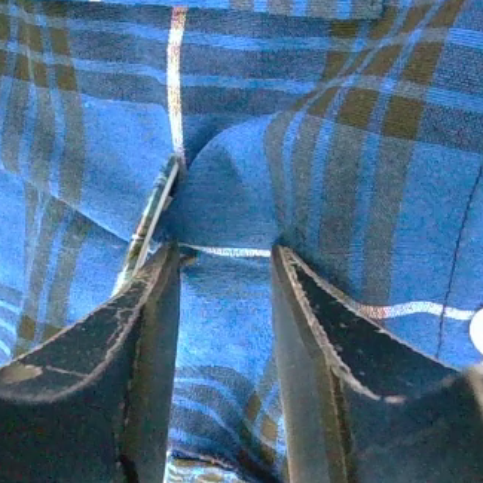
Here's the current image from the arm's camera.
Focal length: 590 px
- measured fingertip distance to the garment at (17,12): 8.7 centimeters
